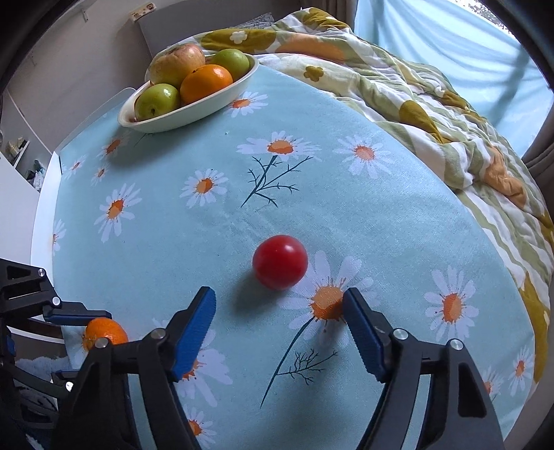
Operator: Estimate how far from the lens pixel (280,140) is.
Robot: 17.9 centimetres
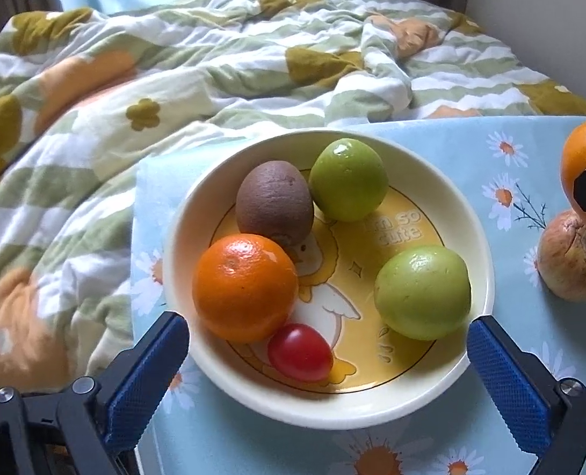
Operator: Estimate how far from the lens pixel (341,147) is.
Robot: 19.7 centimetres
